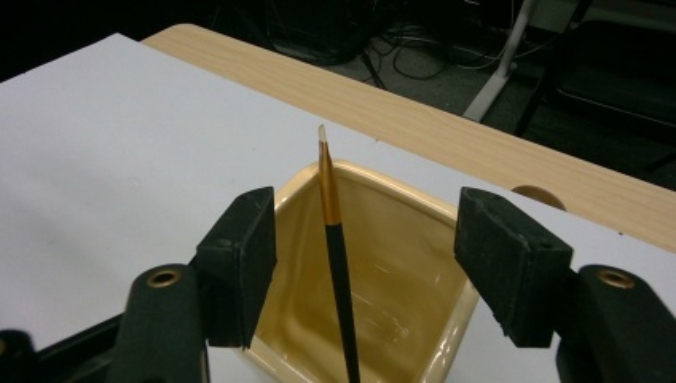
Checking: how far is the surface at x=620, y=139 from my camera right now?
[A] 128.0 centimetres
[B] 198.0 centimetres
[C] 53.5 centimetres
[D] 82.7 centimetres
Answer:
[A] 128.0 centimetres
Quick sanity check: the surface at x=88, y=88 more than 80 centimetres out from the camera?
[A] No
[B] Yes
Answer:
[A] No
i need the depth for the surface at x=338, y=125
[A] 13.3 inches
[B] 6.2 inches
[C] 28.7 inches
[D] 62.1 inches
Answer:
[A] 13.3 inches
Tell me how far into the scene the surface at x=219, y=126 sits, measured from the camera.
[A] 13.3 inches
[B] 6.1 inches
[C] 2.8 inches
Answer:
[A] 13.3 inches
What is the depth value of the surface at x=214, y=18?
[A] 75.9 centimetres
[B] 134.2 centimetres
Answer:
[B] 134.2 centimetres
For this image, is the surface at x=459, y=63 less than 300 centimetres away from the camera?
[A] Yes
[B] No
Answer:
[A] Yes
